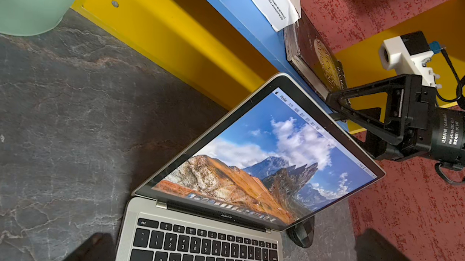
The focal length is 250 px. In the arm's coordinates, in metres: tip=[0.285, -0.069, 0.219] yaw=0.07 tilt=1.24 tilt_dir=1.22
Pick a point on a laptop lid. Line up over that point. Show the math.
Laptop lid: pixel (275, 162)
Going straight down, the gripper lands at: (39, 259)
Offset right in the picture ≈ 0.167 m
Offset up in the picture ≈ 0.092 m
Picture right, in the arm's axes = (cos(yaw), sin(yaw)) = (cos(0.07), sin(0.07)) = (0.998, 0.070)
Picture up, in the arm's axes = (-sin(yaw), cos(yaw)) = (-0.070, 0.998)
Move = offset right × picture right + offset up × picture up = 0.167 × (0.998, 0.070) + 0.092 × (-0.070, 0.998) = (0.160, 0.104) m
Goal = tip + move = (0.285, -0.069) + (0.160, 0.104) = (0.445, 0.035) m
Length of the move = √(0.160² + 0.104²) = 0.191 m
Lined up before moving (within 0.02 m)? 0.191 ≥ 0.02, so no
